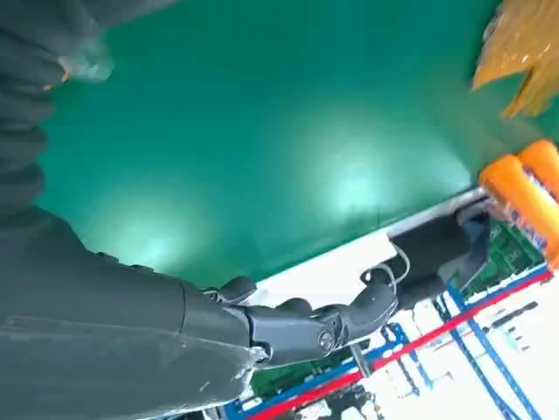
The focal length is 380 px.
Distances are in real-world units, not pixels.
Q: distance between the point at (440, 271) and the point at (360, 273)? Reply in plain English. The direct distance between the point at (440, 271) and the point at (360, 273) works out to 19.2 cm.
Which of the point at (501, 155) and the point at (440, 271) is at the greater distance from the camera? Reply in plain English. Of the point at (501, 155) and the point at (440, 271), the one farther from the camera is the point at (440, 271).
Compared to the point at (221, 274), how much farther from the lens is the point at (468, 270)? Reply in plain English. The point at (468, 270) sits deeper in the scene than the point at (221, 274), by 31.8 cm.
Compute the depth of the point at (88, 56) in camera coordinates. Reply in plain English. From the lens, the point at (88, 56) is about 22.9 cm away.
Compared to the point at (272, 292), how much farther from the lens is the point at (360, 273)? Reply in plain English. In this image, the point at (360, 273) is behind the point at (272, 292) by roughly 13.1 cm.
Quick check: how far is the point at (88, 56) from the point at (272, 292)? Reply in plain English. Taking depth into account, the point at (88, 56) and the point at (272, 292) are 65.0 cm apart.
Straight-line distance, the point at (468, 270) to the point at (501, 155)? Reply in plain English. The straight-line distance between the point at (468, 270) and the point at (501, 155) is 39.6 cm.
